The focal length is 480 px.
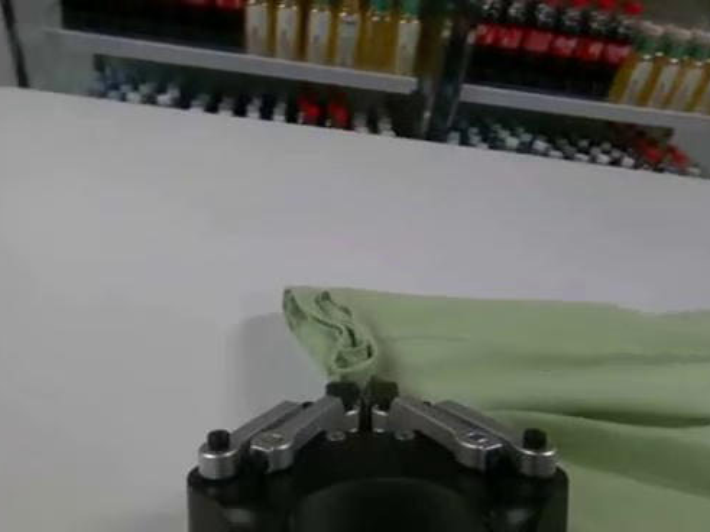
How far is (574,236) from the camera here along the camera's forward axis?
436 mm

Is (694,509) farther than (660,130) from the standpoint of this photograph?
No

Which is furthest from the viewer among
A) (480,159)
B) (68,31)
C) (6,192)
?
(68,31)

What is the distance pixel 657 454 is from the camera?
9.66 inches

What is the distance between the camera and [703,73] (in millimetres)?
1287

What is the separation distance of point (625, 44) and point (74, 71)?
4.947 feet

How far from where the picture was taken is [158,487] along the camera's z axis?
184mm

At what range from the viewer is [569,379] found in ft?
0.918

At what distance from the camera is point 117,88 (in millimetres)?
1271

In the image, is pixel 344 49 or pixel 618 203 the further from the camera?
pixel 344 49

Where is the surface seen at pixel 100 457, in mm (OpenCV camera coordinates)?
(-105, 79, 189)

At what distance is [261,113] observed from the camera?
1289mm

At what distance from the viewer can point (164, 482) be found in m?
0.186

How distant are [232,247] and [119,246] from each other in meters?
0.073

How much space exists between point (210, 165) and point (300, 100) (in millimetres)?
947

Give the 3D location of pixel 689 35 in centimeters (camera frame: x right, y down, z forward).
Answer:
(84.1, -58.1, 124.6)

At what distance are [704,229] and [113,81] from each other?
1396 mm

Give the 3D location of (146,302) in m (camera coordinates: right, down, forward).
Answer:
(-0.120, 0.021, 0.268)

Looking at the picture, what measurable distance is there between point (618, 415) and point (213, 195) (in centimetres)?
31.6

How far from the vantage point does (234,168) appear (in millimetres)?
431

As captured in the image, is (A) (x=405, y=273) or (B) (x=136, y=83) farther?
(B) (x=136, y=83)

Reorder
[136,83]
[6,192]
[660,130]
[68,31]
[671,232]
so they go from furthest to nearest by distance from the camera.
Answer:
[660,130] > [136,83] > [68,31] > [671,232] > [6,192]

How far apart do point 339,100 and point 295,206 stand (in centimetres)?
106.4
